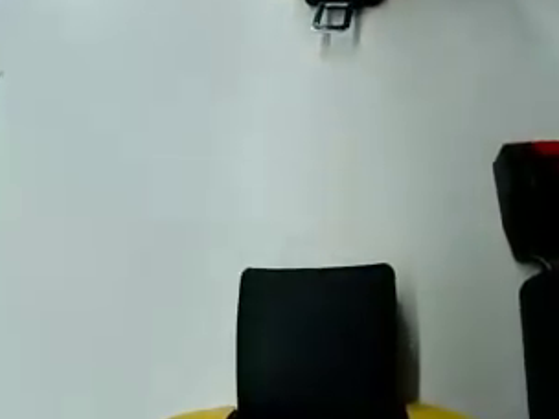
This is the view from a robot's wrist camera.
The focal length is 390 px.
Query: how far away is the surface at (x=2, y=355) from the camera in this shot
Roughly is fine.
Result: ~169 millimeters.
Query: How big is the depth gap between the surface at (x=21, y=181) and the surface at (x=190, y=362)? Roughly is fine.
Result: ~79 millimeters.
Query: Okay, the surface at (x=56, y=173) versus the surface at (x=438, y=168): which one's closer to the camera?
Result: The surface at (x=438, y=168).
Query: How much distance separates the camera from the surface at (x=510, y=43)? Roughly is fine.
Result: ~189 millimeters.
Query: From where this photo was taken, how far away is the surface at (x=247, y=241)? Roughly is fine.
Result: ~167 millimeters.
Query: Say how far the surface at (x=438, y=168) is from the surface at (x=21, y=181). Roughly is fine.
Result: ~258 millimeters.
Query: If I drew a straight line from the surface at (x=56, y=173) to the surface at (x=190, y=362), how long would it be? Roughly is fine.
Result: ~153 millimeters.
